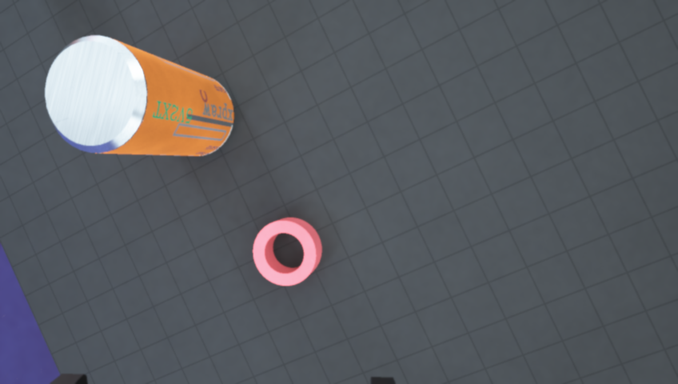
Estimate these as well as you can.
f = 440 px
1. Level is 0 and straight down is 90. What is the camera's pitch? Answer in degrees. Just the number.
78
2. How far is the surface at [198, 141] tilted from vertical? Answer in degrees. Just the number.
0
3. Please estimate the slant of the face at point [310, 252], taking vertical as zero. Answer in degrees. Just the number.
90
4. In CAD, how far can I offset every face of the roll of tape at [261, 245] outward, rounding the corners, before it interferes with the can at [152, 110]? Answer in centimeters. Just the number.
8
